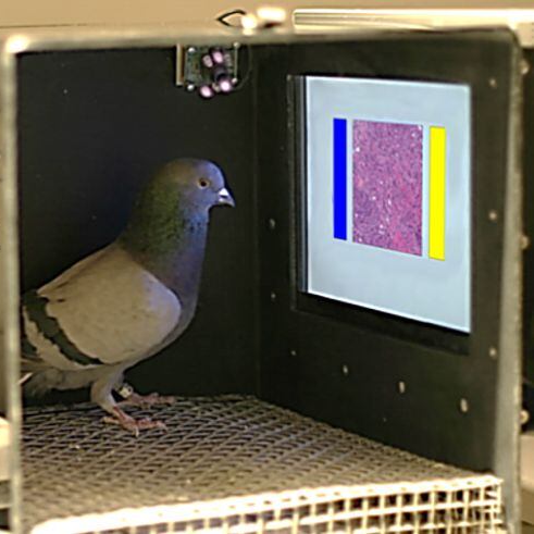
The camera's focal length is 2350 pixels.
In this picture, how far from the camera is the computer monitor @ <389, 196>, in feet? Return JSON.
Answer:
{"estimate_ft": 7.3}
